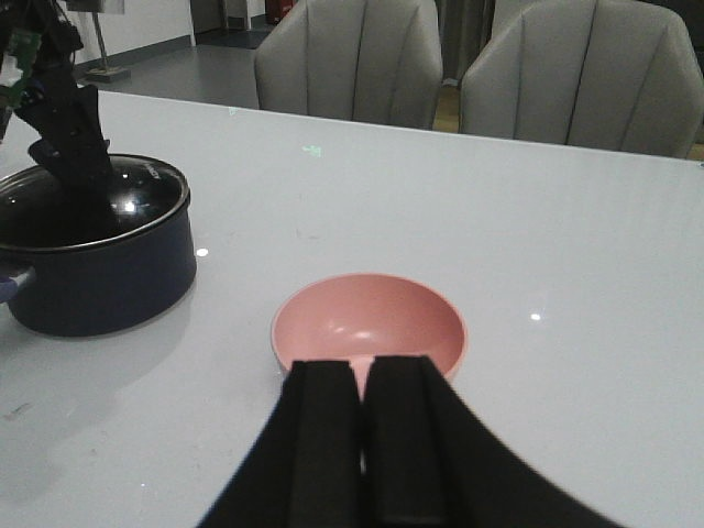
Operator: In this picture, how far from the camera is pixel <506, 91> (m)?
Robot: 1.193 m, roughly.
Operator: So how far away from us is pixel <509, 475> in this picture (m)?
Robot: It's 0.073 m away.
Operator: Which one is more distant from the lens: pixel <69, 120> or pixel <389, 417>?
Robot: pixel <69, 120>
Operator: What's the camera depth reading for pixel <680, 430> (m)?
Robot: The camera is 0.370 m from pixel <680, 430>.
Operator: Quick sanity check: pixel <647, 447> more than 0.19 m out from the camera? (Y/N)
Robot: Y
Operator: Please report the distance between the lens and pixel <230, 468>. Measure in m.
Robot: About 0.343 m.
